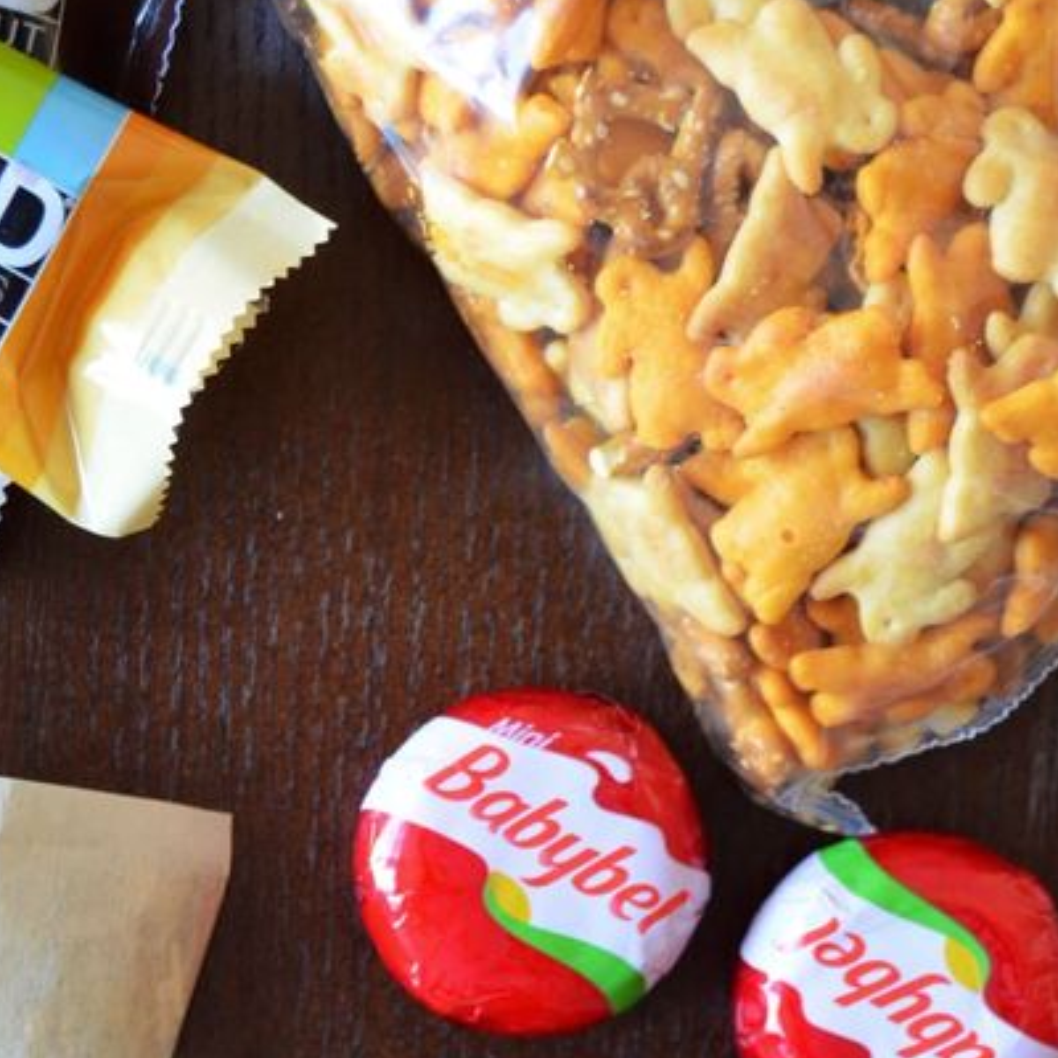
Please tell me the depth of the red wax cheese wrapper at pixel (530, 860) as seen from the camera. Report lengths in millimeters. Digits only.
316
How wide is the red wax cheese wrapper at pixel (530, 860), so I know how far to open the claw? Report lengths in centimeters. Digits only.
4.1
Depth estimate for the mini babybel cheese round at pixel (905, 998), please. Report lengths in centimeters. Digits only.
31.5
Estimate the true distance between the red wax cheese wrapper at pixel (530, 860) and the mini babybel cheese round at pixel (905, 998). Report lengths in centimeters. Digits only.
4.7
